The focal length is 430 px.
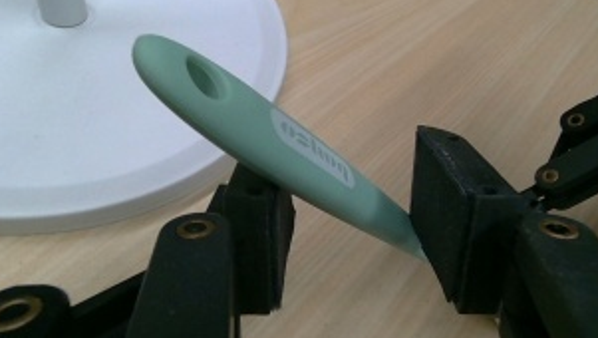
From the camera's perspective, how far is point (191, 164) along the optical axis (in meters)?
0.176

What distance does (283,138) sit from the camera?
8.4 centimetres

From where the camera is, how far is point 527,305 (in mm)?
73

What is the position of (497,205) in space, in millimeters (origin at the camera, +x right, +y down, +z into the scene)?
(36, 7, 76)

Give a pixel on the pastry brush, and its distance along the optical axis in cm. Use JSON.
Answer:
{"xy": [291, 148], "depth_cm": 8.5}

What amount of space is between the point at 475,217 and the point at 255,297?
4.4 centimetres

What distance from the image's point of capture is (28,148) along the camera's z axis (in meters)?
0.166

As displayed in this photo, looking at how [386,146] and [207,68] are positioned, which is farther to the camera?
[386,146]

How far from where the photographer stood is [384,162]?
0.213 m

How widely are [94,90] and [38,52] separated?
1.20 inches

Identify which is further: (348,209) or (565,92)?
(565,92)

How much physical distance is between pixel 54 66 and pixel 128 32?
0.036 m

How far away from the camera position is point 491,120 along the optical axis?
247mm

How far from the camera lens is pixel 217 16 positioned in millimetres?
227

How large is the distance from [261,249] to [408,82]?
0.194m

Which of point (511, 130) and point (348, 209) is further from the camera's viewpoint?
point (511, 130)

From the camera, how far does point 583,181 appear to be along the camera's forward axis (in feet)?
0.457

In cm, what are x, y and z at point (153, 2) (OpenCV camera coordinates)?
(-7.3, -8.4, 22.2)
